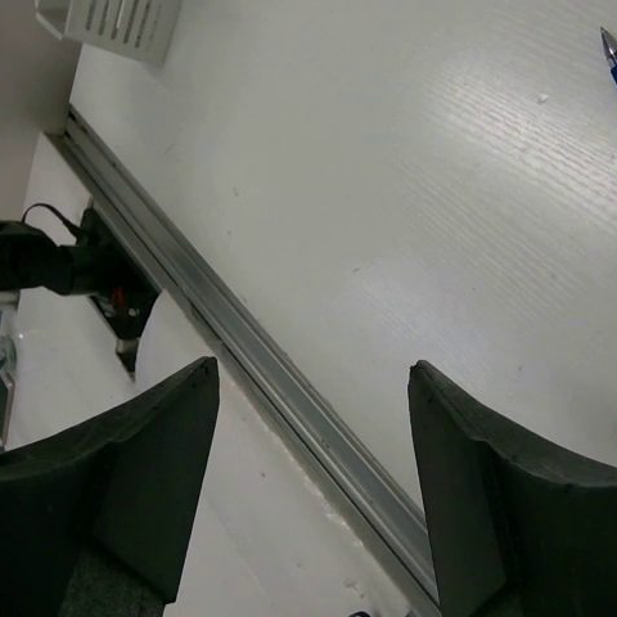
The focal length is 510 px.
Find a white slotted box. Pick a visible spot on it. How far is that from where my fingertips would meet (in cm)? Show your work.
Where the fingertips would meet: at (311, 370), depth ≈ 14.9 cm
White slotted box: at (133, 28), depth ≈ 51.1 cm
Ahead = object depth - fingertip depth = 51.1 - 14.9 = 36.2 cm
Right of the fingertips ≈ -19.7 cm
Down from the fingertips ≈ -30.2 cm
Distance = √(ahead² + right² + down²) = √(36.2² + (-19.7)² + (-30.2)²) = 51.1 cm
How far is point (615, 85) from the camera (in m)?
0.277
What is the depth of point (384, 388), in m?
0.389
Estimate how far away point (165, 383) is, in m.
0.121
